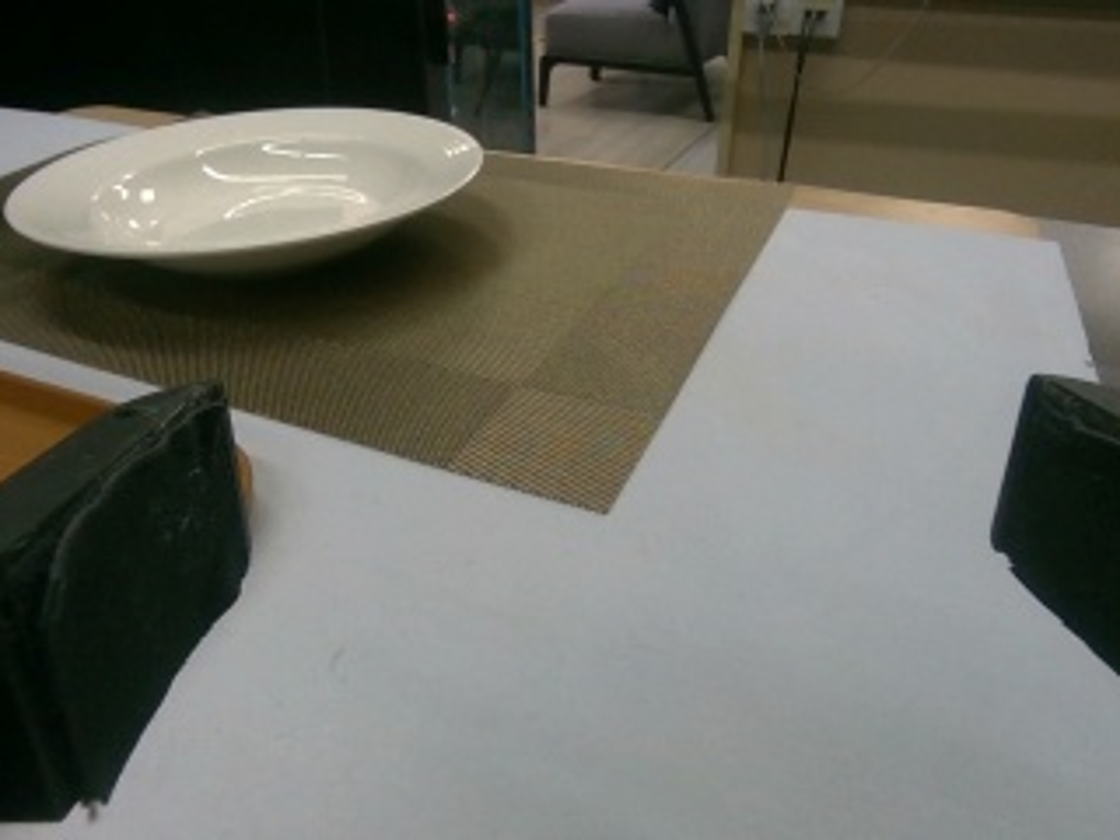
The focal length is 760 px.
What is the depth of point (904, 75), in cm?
135.4
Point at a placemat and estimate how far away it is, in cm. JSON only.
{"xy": [481, 348], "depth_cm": 29.1}
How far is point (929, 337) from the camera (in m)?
0.292
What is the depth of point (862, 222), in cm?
39.3
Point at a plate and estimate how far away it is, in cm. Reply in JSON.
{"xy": [250, 194], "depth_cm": 41.1}
